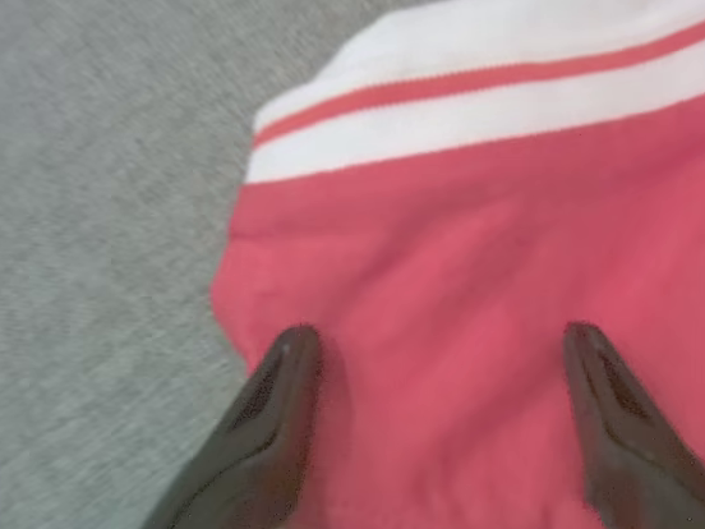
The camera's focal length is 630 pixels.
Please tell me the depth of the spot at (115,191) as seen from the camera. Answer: ~14.3 cm
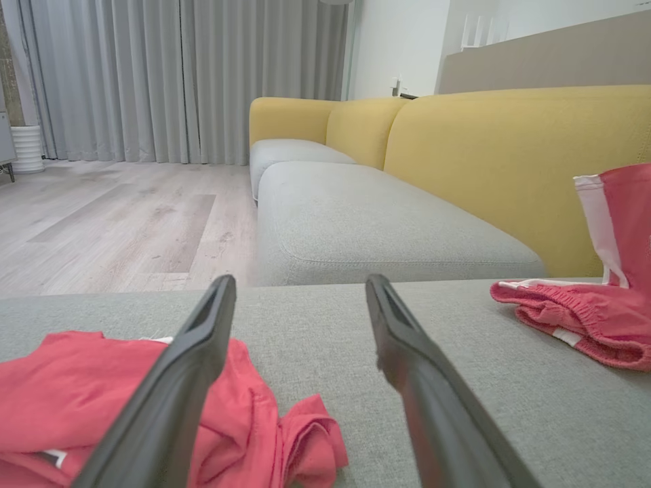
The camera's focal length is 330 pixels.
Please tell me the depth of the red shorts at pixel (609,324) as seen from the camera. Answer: ~30.1 cm
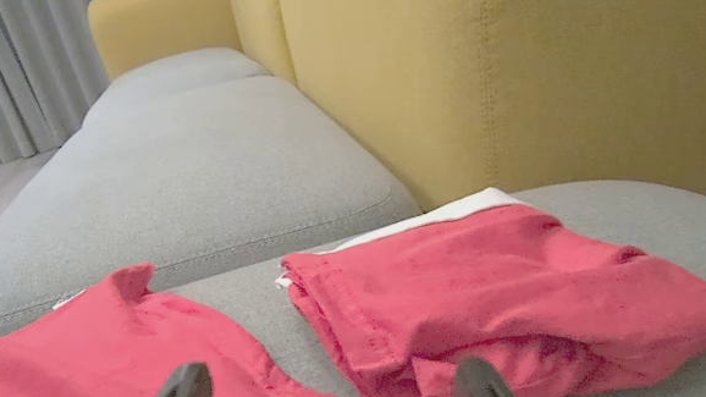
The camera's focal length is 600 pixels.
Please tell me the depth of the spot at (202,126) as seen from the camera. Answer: ~99.3 cm
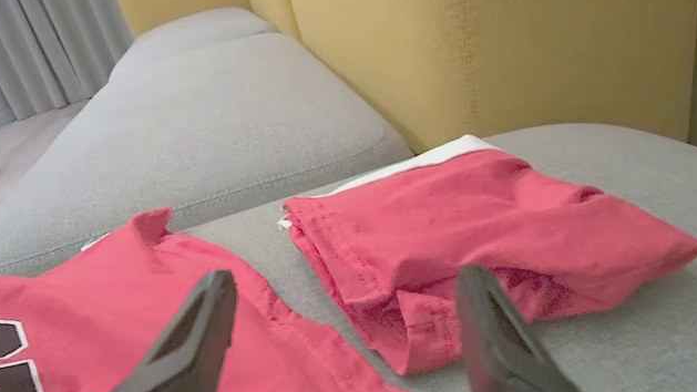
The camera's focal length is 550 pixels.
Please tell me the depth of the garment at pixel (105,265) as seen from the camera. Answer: ~35.4 cm
